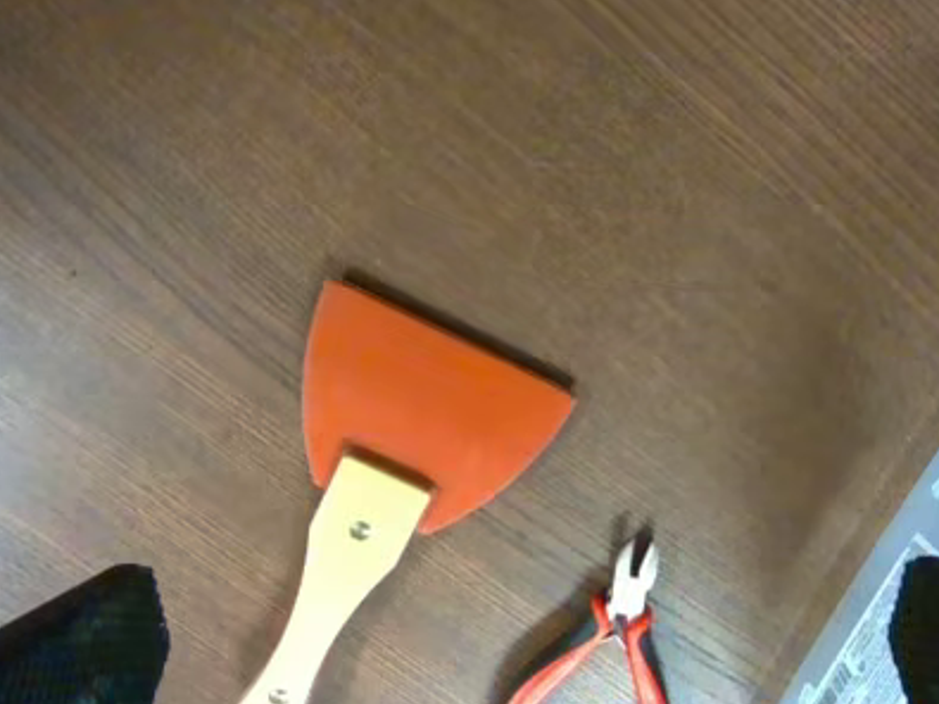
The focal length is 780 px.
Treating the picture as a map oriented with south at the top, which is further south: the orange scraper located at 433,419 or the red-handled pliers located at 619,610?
the orange scraper
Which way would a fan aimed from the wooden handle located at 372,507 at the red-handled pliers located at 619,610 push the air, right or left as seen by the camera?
right
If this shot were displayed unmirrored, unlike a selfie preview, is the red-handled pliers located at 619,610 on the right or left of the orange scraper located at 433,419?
right
